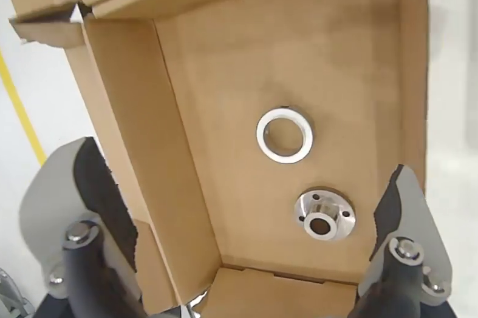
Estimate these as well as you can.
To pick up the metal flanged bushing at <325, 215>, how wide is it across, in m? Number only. 0.056
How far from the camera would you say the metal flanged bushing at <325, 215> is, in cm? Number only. 25.2
